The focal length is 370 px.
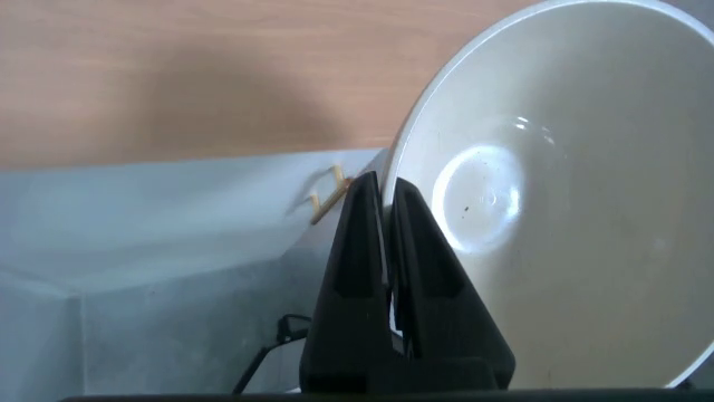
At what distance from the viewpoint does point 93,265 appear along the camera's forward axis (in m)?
0.51

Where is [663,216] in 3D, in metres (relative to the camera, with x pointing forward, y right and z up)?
(0.148, 0.127, -0.004)

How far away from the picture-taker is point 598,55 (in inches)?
5.08

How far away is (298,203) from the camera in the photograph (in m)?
0.46

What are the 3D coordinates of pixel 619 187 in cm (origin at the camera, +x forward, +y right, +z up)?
(15.6, 11.4, 0.8)

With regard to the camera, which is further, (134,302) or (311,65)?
(134,302)

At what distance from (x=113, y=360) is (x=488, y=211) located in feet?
3.01

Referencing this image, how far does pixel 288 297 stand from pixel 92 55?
831mm

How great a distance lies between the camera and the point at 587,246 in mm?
162

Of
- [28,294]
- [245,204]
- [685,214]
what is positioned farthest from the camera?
[28,294]

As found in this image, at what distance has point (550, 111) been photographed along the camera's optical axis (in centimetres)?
15.4

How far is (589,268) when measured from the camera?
0.16m

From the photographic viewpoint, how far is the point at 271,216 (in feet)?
1.61

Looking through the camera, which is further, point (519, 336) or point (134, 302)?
point (134, 302)

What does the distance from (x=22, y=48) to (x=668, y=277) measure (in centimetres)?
32.9

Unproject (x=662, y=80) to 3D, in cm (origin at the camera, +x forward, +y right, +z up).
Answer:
(12.8, 11.0, 4.5)

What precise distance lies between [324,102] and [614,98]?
0.17 m

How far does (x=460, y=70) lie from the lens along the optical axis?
12.0 cm

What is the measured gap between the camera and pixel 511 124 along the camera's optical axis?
15.8 cm

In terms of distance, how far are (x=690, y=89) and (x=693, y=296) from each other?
0.255 feet

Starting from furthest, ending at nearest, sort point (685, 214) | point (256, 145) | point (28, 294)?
point (28, 294) → point (256, 145) → point (685, 214)

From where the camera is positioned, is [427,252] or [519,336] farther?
[519,336]

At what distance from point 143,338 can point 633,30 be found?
976 mm
